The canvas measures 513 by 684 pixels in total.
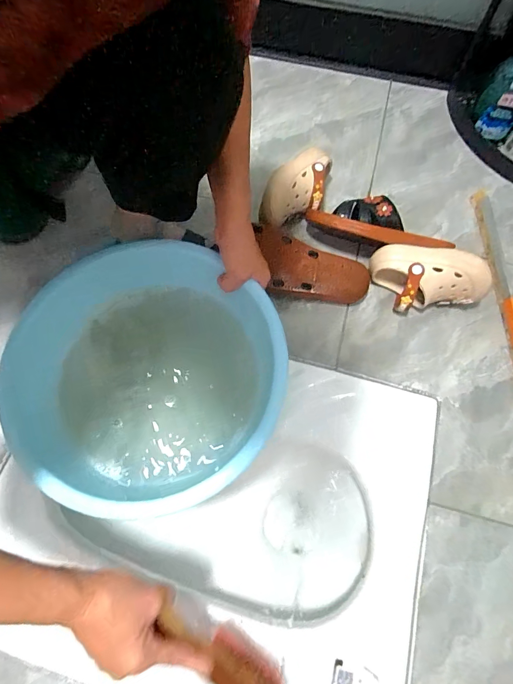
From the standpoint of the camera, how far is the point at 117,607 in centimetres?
30.7

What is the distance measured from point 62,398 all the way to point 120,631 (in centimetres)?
26.7

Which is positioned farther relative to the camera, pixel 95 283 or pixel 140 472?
pixel 95 283

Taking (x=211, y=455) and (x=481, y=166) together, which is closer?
(x=211, y=455)

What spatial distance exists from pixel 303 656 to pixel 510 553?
0.279 metres

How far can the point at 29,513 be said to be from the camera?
1.498 feet

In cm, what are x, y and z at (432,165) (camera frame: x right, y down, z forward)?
(33.4, -33.5, 68.8)

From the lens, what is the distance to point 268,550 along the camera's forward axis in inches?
22.91

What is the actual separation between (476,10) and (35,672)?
3.778 ft

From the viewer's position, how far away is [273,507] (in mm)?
613

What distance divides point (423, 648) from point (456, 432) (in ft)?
0.841

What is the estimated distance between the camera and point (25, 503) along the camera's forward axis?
1.517 ft

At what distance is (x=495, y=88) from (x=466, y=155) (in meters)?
0.108

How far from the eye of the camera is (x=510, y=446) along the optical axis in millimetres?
495

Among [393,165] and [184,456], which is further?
[393,165]

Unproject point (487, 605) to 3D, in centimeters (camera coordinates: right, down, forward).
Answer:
(27.0, 30.8, 42.4)

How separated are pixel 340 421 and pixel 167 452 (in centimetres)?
24.2

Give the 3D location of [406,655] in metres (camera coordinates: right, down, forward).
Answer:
(0.169, 0.353, 0.408)

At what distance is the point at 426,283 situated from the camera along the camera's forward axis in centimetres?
52.8

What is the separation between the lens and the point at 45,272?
602 mm

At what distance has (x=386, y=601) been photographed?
1.403 feet
